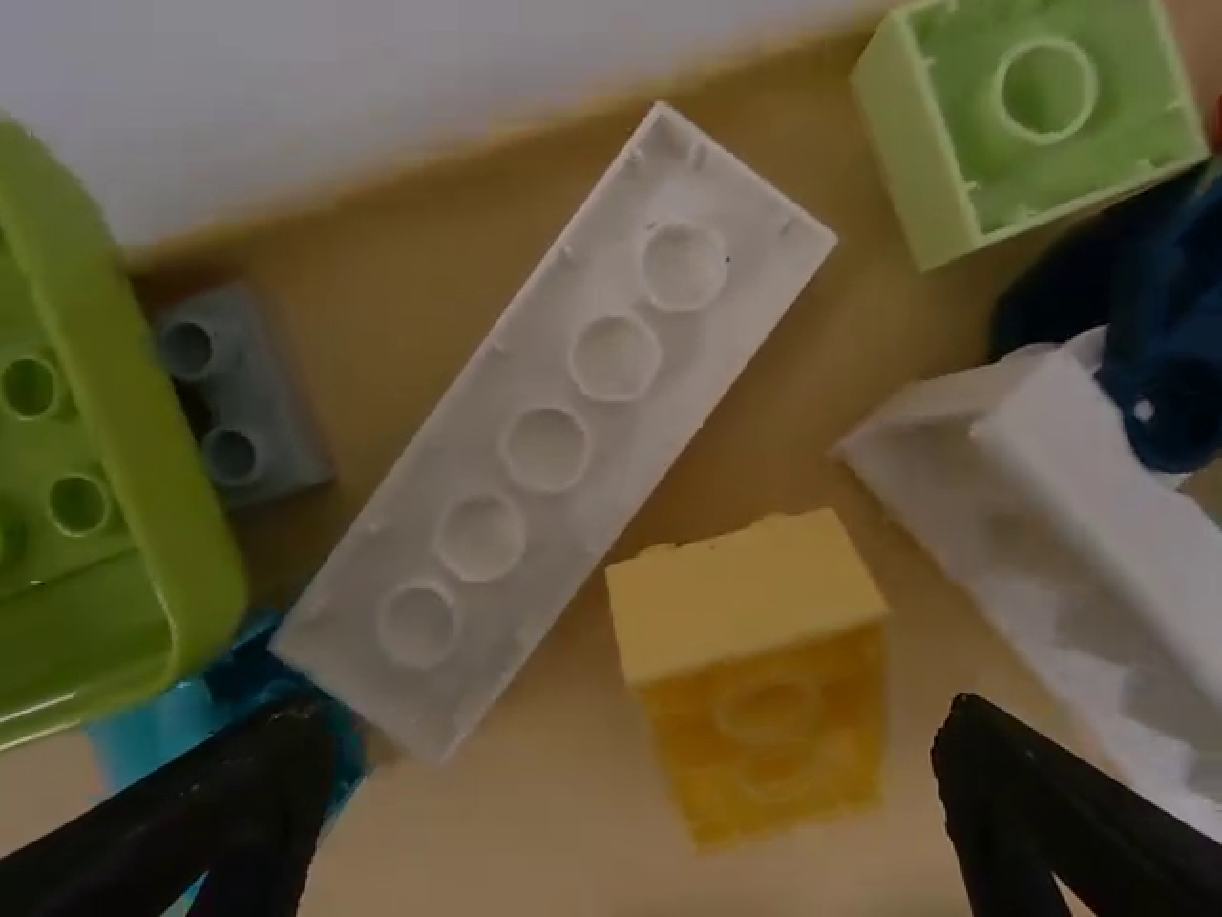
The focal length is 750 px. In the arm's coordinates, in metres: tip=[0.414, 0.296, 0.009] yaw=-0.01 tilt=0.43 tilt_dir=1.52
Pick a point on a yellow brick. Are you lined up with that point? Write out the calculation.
Yellow brick: pixel (774, 717)
Spot straight below the gripper: (631, 734)
Offset right in the picture ≈ 0.019 m
Offset up in the picture ≈ 0.001 m
Picture right, in the arm's axes = (cos(yaw), sin(yaw)) = (cos(-0.01), sin(-0.01)) = (1.000, -0.010)
Picture up, in the arm's axes = (-sin(yaw), cos(yaw)) = (0.010, 1.000)
Move = offset right × picture right + offset up × picture up = 0.019 × (1.000, -0.010) + 0.001 × (0.010, 1.000) = (0.019, 0.001) m
Target = tip + move = (0.414, 0.296) + (0.019, 0.001) = (0.433, 0.297) m
Length of the move = √(0.019² + 0.001²) = 0.019 m
Lined up (within 0.02 m)? 0.019 < 0.02, so yes
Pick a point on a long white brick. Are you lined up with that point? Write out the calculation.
Long white brick: pixel (545, 440)
Spot straight below the gripper: (631, 734)
Offset right in the picture ≈ -0.012 m
Offset up in the picture ≈ 0.038 m
Picture right, in the arm's axes = (cos(yaw), sin(yaw)) = (cos(-0.01), sin(-0.01)) = (1.000, -0.010)
Picture up, in the arm's axes = (-sin(yaw), cos(yaw)) = (0.010, 1.000)
Move = offset right × picture right + offset up × picture up = -0.012 × (1.000, -0.010) + 0.038 × (0.010, 1.000) = (-0.012, 0.038) m
Target = tip + move = (0.414, 0.296) + (-0.012, 0.038) = (0.402, 0.334) m
Length of the move = √((-0.012)² + 0.038²) = 0.040 m
Lined up (within 0.02 m)? 0.040 ≥ 0.02, so no
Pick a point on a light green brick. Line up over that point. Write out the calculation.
Light green brick: pixel (1041, 115)
Spot straight below the gripper: (631, 734)
Offset right in the picture ≈ 0.054 m
Offset up in the picture ≈ 0.081 m
Picture right, in the arm's axes = (cos(yaw), sin(yaw)) = (cos(-0.01), sin(-0.01)) = (1.000, -0.010)
Picture up, in the arm's axes = (-sin(yaw), cos(yaw)) = (0.010, 1.000)
Move = offset right × picture right + offset up × picture up = 0.054 × (1.000, -0.010) + 0.081 × (0.010, 1.000) = (0.055, 0.080) m
Target = tip + move = (0.414, 0.296) + (0.055, 0.080) = (0.469, 0.376) m
Length of the move = √(0.055² + 0.080²) = 0.097 m
Lined up before moving (within 0.02 m)? 0.097 ≥ 0.02, so no
